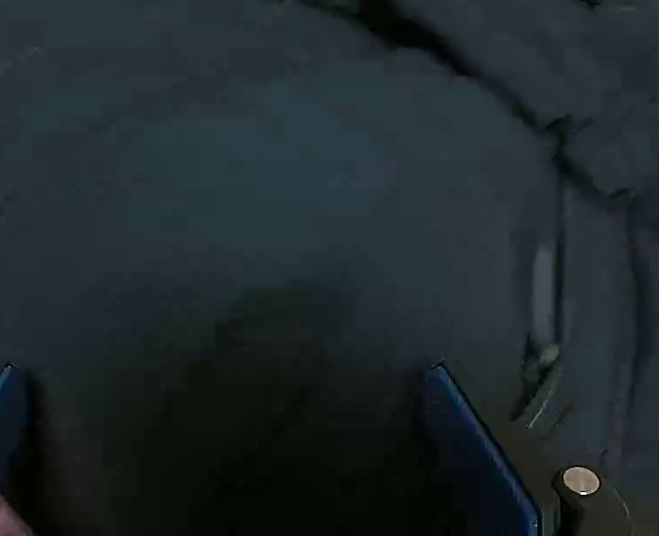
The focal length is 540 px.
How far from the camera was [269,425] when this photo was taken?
12.2 cm

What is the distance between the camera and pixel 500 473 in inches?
3.27

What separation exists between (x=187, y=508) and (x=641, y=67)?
0.376 meters

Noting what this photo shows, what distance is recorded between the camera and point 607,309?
17.2cm

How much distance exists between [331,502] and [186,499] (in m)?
0.033

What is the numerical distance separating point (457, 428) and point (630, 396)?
0.096 meters

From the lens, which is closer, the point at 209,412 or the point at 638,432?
the point at 209,412

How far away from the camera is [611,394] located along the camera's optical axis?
155mm

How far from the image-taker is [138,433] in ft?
0.386

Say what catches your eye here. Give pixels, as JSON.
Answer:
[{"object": "jacket", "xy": [216, 153]}]

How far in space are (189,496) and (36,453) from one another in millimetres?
40

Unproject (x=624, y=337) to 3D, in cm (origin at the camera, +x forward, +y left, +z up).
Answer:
(16.9, -10.4, -2.6)

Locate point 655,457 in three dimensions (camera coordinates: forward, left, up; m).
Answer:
(0.149, -0.112, -0.064)

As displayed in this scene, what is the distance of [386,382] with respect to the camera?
129 millimetres

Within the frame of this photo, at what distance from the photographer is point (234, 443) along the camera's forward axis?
119mm

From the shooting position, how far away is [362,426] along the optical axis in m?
0.124

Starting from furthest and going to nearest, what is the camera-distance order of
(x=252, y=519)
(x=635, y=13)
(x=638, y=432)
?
1. (x=635, y=13)
2. (x=638, y=432)
3. (x=252, y=519)

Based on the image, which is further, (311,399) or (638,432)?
(638,432)
